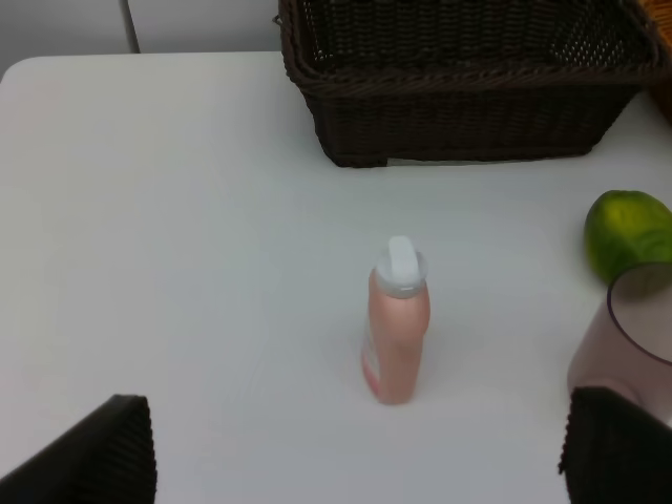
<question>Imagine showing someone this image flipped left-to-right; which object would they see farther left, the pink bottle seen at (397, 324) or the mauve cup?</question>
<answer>the mauve cup</answer>
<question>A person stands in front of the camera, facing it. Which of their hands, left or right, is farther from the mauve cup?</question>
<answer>right</answer>
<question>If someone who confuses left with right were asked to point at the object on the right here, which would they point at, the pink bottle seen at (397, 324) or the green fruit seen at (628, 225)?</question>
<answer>the pink bottle</answer>
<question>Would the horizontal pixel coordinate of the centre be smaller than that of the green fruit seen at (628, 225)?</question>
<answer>yes</answer>
